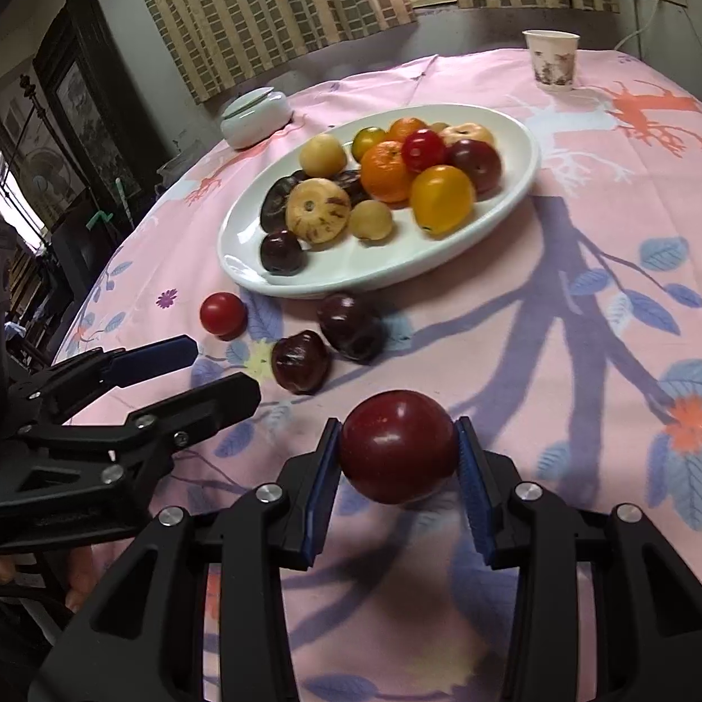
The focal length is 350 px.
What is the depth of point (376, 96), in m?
0.457
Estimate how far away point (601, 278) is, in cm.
16.3
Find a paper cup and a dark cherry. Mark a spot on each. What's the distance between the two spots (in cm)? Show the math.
Paper cup: pixel (550, 63), depth: about 29.8 cm
Dark cherry: pixel (300, 359), depth: about 16.5 cm
Difference in the image plane: about 42.9 cm
Depth difference = 29.8 - 16.5 = 13.3 cm
Distance = sqrt(difference in the image plane^2 + depth difference^2) = sqrt(42.9^2 + 13.3^2) = 44.9 cm
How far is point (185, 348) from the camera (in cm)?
17.0
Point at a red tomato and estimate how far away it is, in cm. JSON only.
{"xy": [422, 149], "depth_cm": 18.8}
